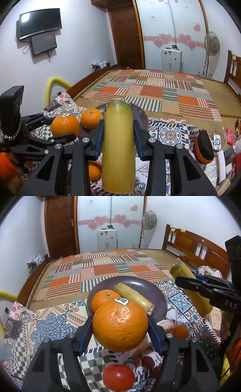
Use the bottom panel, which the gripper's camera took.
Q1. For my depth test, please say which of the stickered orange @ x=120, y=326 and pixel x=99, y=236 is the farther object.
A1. pixel x=99, y=236

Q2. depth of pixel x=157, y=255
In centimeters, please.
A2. around 117 cm

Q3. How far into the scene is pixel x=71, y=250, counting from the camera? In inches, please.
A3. around 83 in

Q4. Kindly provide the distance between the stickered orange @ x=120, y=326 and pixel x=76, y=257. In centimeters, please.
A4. around 115 cm

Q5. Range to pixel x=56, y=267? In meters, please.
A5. around 0.80 m

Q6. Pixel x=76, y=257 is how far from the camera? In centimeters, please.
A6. around 98 cm

